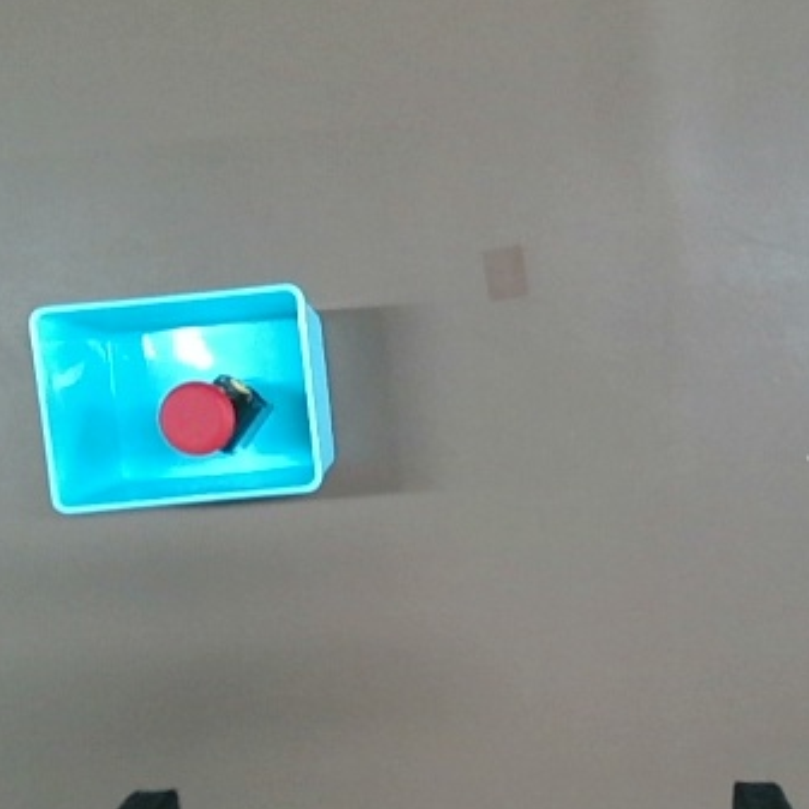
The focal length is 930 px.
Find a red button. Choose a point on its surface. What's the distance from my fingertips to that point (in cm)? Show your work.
Where the fingertips would meet: pixel (462, 808), depth: about 16.4 cm
Red button: pixel (195, 409), depth: about 47.2 cm
Ahead = object depth - fingertip depth = 47.2 - 16.4 = 30.8 cm
Right of the fingertips: about -15.5 cm
Down from the fingertips: about -8.6 cm
Straight-line distance = sqrt(ahead^2 + right^2 + down^2) = sqrt(30.8^2 + (-15.5)^2 + (-8.6)^2) = 35.5 cm
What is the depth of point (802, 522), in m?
0.56
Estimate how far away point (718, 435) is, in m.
0.56
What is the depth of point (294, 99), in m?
0.54
